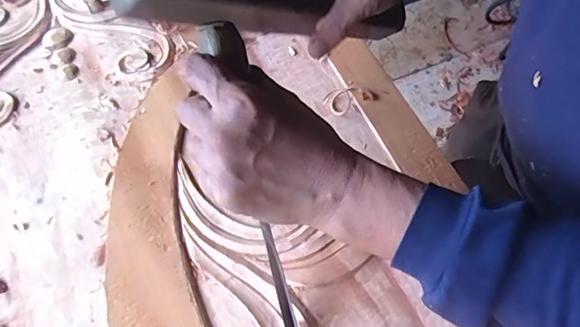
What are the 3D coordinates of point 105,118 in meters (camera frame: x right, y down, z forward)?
(-0.176, -0.044, 0.463)

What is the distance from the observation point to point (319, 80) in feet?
1.530

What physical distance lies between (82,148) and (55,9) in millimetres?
186

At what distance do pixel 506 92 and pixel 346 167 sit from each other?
0.188 m

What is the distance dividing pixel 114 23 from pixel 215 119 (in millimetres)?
296

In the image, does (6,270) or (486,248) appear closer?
(486,248)

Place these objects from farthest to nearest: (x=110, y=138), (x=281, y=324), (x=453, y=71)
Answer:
1. (x=453, y=71)
2. (x=110, y=138)
3. (x=281, y=324)

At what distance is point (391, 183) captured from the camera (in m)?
0.302

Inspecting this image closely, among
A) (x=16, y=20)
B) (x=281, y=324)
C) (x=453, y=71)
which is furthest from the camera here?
(x=453, y=71)

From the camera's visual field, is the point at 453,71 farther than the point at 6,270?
Yes

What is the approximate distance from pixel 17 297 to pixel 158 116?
7.31 inches

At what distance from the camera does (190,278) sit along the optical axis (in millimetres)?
386

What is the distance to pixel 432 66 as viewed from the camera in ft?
5.224

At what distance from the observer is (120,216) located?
411mm

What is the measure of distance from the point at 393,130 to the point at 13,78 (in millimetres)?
385

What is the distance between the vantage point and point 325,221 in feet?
1.028

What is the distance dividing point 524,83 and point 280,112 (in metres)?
0.207

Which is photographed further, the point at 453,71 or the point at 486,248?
the point at 453,71

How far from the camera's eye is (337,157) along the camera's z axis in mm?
304

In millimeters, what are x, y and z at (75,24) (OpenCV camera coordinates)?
(-230, -152, 519)

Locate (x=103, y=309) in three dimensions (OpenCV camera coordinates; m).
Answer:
(-0.143, 0.113, 0.383)

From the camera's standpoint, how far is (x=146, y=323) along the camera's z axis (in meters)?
0.370

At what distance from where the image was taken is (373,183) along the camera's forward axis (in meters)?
0.302
